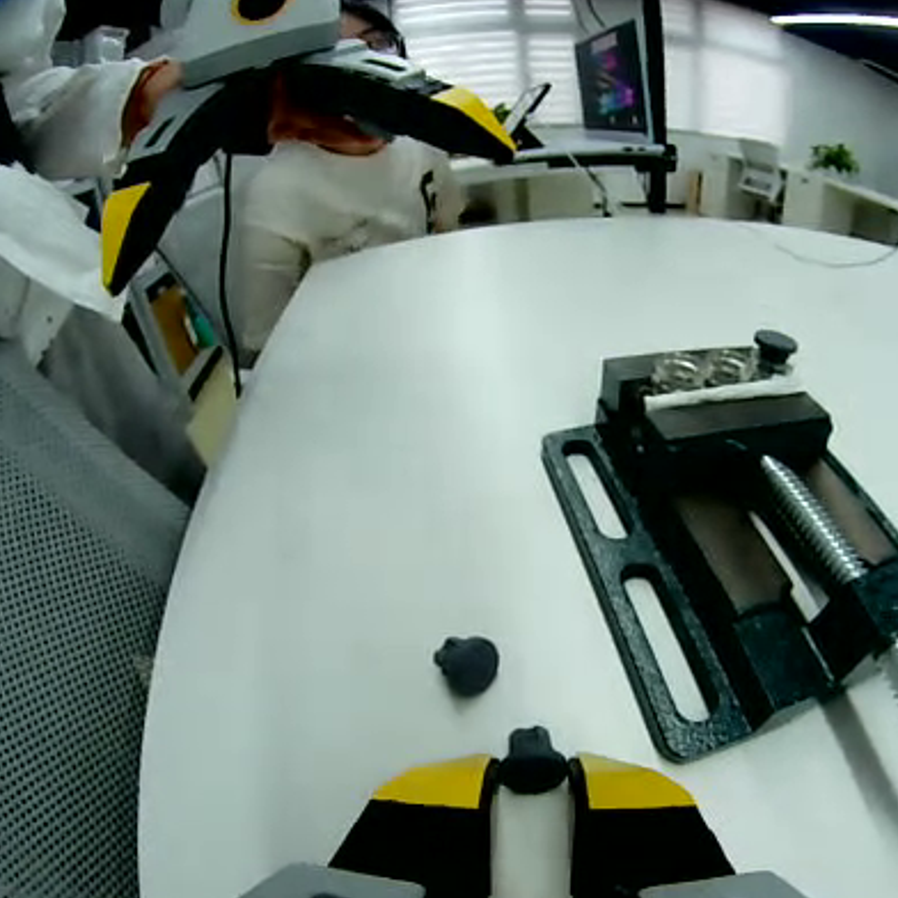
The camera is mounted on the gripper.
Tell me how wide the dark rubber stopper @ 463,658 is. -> About 1.7 cm
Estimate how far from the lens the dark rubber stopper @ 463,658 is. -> About 13.9 cm
